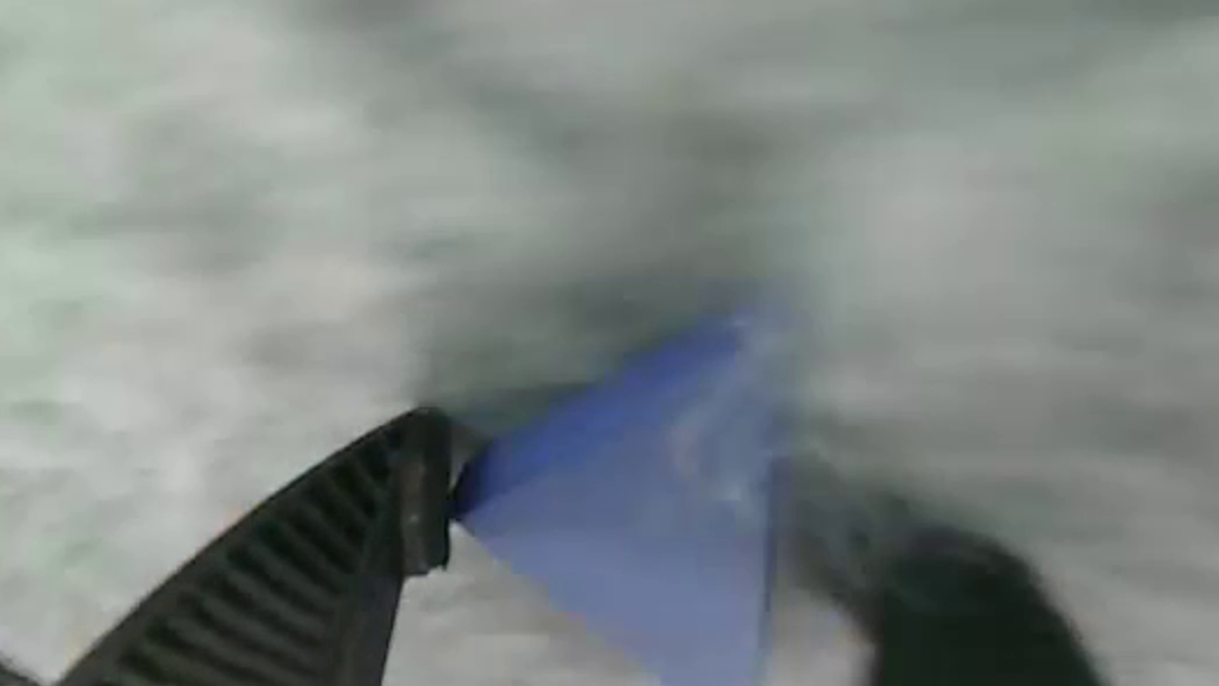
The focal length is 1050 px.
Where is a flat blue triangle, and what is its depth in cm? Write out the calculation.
Position in the image: (664, 533)
Opposite edges: (456, 509), (772, 524)
Size in the image = sqrt((772 - 456)^2 + (524 - 509)^2) = 316 px
Physical size ≈ 3.4 cm
Distance = focal length * physical size / size in the image = 1050 * 3.4 / 316 = 11.3 cm
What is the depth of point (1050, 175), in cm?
7.9
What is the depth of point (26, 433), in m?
0.133
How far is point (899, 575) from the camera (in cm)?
11.2
